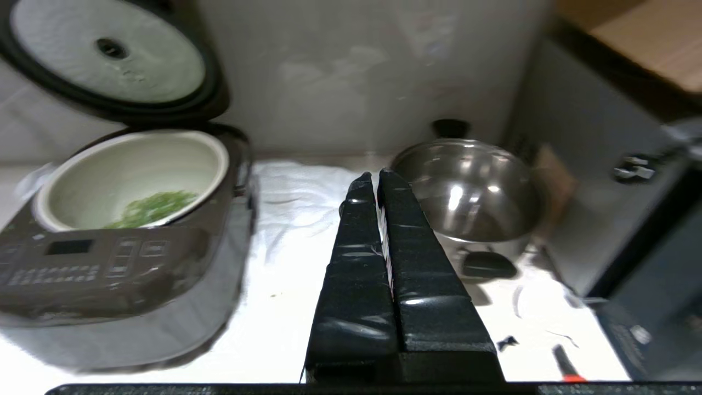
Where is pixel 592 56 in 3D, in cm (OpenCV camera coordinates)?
(34.7, -20.1, 49.3)

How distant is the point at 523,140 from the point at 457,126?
0.124 m

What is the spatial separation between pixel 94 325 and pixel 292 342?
0.227 metres

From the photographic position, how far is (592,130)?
466 millimetres

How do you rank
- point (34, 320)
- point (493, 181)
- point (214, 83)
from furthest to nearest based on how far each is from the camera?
point (493, 181), point (214, 83), point (34, 320)

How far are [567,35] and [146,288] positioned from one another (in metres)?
0.680

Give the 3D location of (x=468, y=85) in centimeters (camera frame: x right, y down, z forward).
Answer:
(22.8, -21.5, 66.7)

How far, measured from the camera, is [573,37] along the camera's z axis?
1.784ft

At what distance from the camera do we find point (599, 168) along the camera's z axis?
17.98 inches

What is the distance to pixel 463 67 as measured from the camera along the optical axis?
64.3 centimetres

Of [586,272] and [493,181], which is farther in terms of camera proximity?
[493,181]

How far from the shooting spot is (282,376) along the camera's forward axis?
43.5 cm

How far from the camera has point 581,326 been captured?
0.502m

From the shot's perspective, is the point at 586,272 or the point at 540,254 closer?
the point at 586,272

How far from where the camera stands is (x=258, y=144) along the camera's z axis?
736 millimetres

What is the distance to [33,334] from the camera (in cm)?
34.8

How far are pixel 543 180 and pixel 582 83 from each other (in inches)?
6.09
